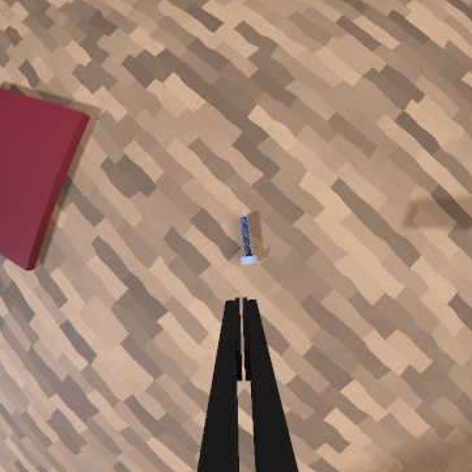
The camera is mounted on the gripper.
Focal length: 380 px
(1) Figure out whether the spot at pixel [344, 305] lies left or right of the hand.
A: left
B: right
Solution: B
(2) Which way to the spot at pixel [89, 343] from the tool tip, left or right?
A: right
B: left
Solution: B
(3) In gripper terms, how much left/right and up/down until the tool tip points at the tile?
A: 13 cm to the left, 2 cm up
B: 13 cm to the right, 2 cm up
Solution: A
(4) I'm trying to aim at the spot at pixel [9, 368] — tell me the sideways and up/down shift.
A: 14 cm to the right, 9 cm down
B: 14 cm to the left, 9 cm down
C: 14 cm to the right, 9 cm up
D: 14 cm to the left, 9 cm up
Solution: B
